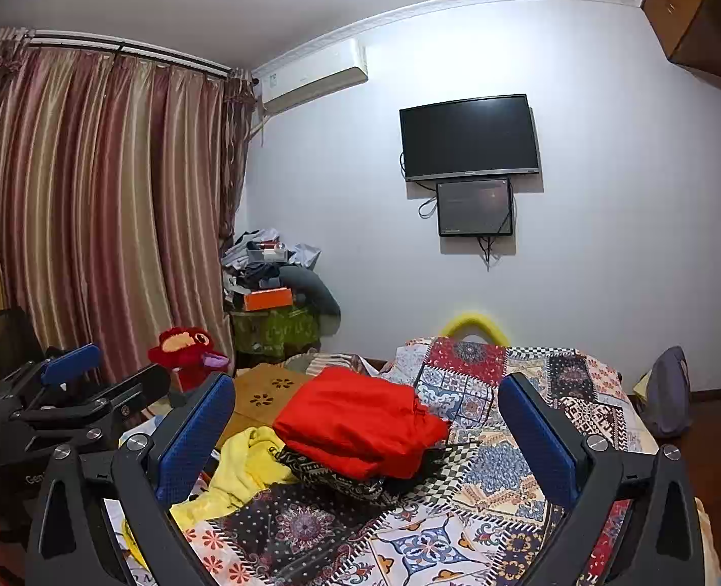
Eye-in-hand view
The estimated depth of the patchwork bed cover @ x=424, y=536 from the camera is 0.339 m.
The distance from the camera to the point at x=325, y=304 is 1.951 m.
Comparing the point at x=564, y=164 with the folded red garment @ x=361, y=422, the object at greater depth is the point at x=564, y=164.
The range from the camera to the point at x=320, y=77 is 1.628 m.
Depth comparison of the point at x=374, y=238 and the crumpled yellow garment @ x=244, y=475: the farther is the point at x=374, y=238.
